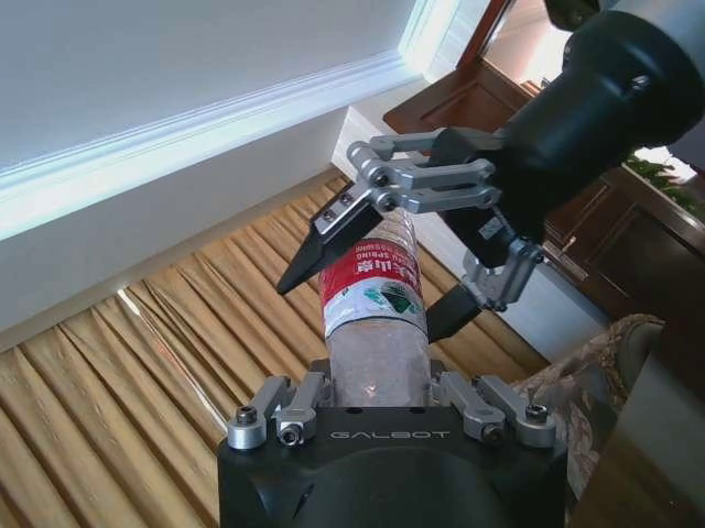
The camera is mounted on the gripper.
1. Compute the depth of point (121, 351) in camera coordinates. Report lengths in centimeters. Leave out the unit.
210
2. How far back from the lens is point (186, 271), in centimeters? Leave out the unit.
248
3. Depth ordering question: point (512, 39) in front of point (76, 52) relative to the camera?
No
4. Find the depth of point (462, 349). Report lengths in centimeters. Leave out the unit.
271
5. Checking: how far is point (213, 274) from my camera right now, in centimeters? Leave out the unit.
252
6. How much distance separates the camera from point (56, 493), in centimeters? Leave out the unit.
173
